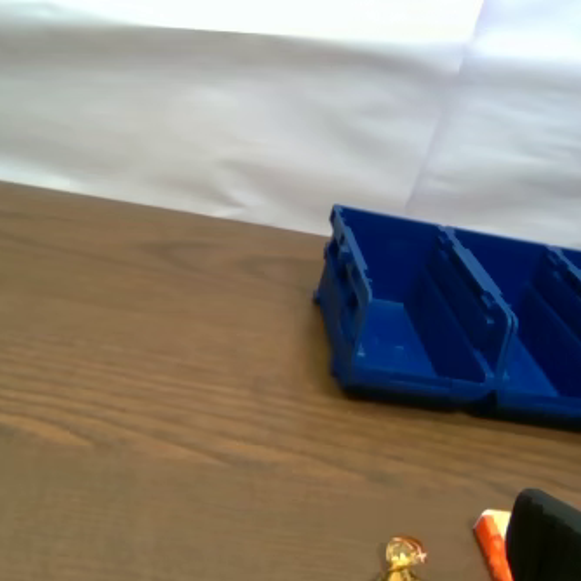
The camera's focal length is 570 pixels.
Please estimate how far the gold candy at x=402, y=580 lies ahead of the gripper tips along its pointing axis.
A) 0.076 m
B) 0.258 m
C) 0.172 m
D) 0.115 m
D)
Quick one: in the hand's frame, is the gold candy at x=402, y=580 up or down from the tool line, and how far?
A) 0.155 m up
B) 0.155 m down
B)
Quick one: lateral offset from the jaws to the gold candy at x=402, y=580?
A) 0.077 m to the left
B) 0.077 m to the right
B)
